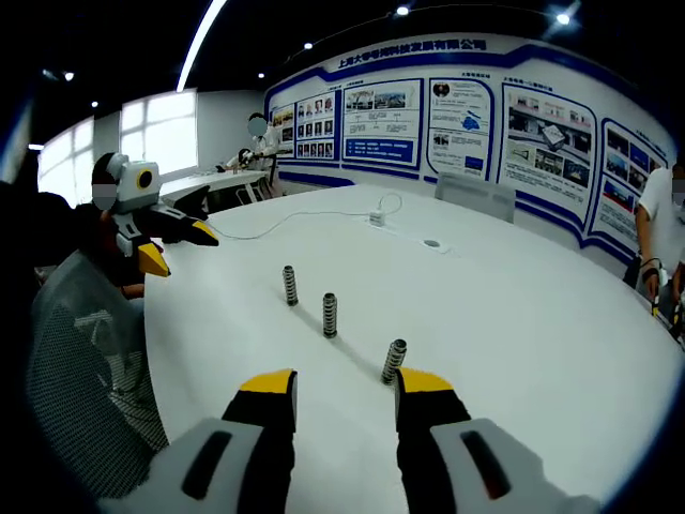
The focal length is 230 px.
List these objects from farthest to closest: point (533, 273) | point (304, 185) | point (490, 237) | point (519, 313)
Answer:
point (304, 185) > point (490, 237) > point (533, 273) > point (519, 313)

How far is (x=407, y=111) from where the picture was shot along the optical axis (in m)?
1.961

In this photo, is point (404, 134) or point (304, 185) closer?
point (404, 134)

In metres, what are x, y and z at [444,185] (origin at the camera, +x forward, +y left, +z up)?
(1.021, -0.498, 0.404)

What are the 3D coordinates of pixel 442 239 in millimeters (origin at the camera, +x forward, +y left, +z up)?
(555, -253, 68)

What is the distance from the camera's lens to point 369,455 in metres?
0.137

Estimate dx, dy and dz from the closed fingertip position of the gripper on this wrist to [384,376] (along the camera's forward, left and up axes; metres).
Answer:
(0.079, -0.034, -0.050)

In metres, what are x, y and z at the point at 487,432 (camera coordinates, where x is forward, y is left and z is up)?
(0.044, -0.043, -0.051)

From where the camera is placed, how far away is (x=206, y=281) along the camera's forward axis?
13.75 inches

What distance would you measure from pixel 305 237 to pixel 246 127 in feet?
15.667

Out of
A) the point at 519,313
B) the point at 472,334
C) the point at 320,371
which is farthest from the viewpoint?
the point at 519,313

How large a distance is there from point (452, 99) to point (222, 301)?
2410 millimetres

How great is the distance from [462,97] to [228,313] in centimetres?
240.4

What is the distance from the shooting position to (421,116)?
6.170 feet

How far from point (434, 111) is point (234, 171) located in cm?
229.2

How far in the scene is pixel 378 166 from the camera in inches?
99.78

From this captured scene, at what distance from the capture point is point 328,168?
124.06 inches

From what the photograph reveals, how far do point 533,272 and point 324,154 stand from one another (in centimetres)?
324.9

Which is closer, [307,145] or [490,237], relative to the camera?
[490,237]

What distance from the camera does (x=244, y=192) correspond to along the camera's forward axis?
2.221 metres

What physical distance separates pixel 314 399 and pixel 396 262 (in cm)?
30.8

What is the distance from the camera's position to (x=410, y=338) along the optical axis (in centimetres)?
26.0

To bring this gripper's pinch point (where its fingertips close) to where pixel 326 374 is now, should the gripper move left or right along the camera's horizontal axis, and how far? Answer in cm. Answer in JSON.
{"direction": "left", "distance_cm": 2.4}

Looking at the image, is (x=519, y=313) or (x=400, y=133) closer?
(x=519, y=313)

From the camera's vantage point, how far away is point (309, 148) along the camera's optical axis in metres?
3.267

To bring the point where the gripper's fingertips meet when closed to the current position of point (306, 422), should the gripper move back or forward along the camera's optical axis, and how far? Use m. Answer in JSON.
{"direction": "forward", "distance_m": 0.038}

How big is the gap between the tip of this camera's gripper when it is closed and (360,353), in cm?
12.1
